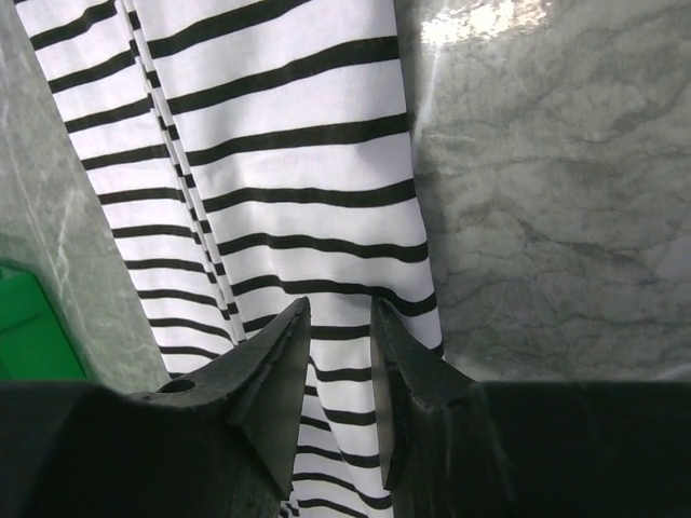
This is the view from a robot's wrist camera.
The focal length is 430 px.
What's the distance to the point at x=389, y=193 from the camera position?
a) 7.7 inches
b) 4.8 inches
b)
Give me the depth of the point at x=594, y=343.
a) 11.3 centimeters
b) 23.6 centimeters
a)
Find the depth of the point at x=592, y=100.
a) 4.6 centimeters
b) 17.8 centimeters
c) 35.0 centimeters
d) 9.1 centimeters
d)
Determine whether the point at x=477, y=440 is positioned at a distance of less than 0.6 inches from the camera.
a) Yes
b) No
b)
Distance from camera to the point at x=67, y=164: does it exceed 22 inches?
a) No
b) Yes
a)
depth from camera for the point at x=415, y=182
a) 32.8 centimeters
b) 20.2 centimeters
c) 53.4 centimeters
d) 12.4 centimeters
d)
